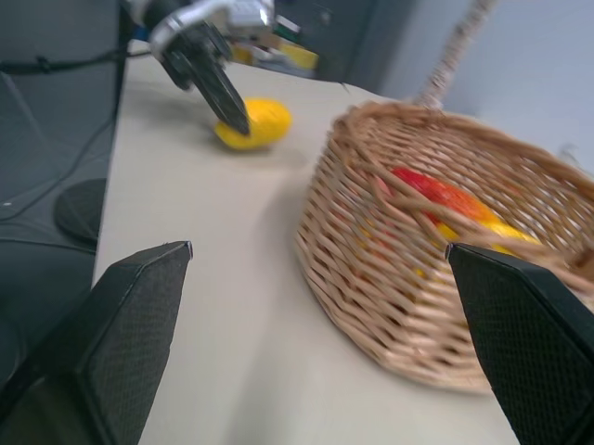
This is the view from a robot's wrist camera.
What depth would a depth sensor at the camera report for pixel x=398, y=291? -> approximately 18.9 cm
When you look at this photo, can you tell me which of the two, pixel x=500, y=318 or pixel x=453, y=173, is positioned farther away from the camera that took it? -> pixel x=453, y=173
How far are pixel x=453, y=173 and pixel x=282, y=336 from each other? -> approximately 22.5 cm
